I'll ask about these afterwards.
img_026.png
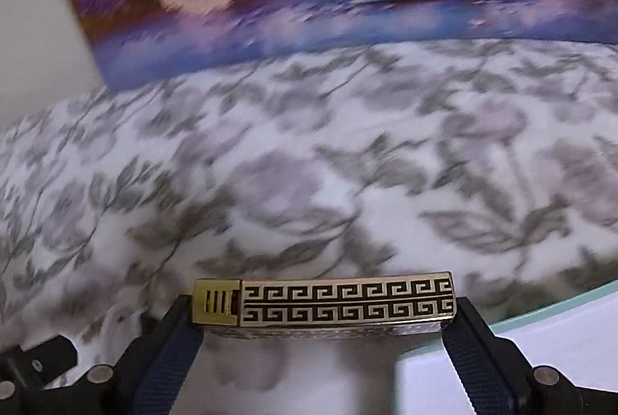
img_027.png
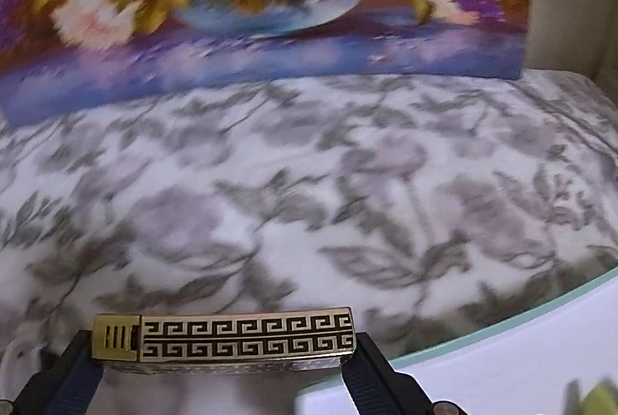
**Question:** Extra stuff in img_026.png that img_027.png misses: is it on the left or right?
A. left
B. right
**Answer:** A

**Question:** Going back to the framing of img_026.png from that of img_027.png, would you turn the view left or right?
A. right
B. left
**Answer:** B

